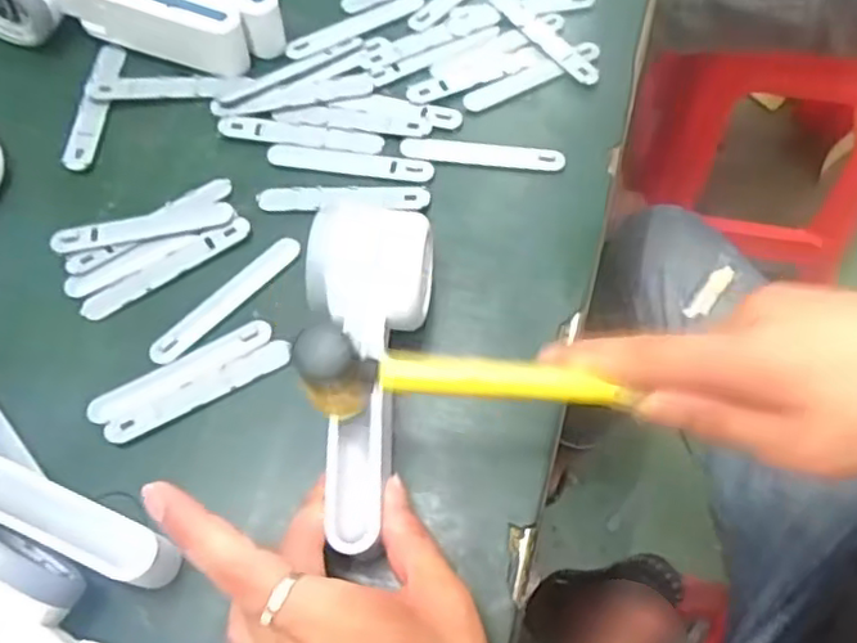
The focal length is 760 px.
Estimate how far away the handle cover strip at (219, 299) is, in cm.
40.1
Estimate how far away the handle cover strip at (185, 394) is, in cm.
37.7
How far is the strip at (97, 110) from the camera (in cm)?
44.4
